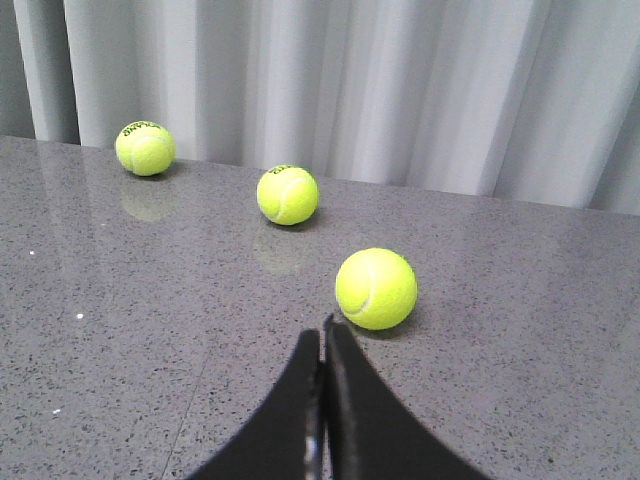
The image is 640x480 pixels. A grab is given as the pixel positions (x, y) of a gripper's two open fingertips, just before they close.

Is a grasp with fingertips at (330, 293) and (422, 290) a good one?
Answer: Yes

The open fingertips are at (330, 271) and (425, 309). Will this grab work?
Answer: Yes

